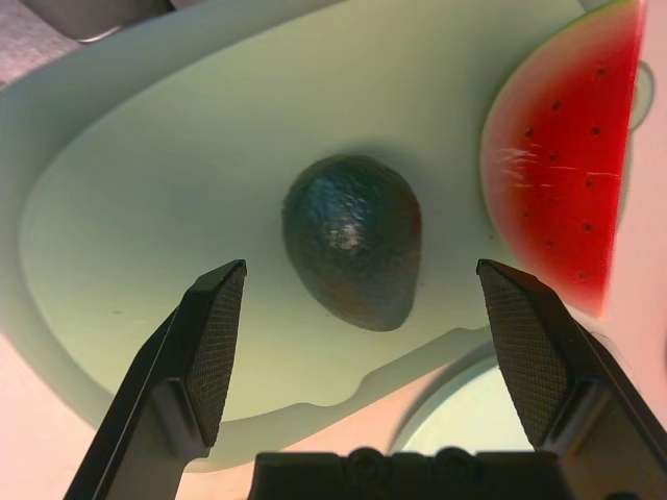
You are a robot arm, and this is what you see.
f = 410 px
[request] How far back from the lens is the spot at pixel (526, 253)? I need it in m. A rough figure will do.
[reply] 0.20
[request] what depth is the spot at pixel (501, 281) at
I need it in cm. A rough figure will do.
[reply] 11
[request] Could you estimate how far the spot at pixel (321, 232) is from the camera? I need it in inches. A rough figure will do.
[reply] 6
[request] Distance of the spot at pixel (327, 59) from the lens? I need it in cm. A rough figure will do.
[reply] 16
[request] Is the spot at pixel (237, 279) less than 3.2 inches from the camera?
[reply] nope
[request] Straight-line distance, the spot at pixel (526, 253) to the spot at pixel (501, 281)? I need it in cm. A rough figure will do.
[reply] 11
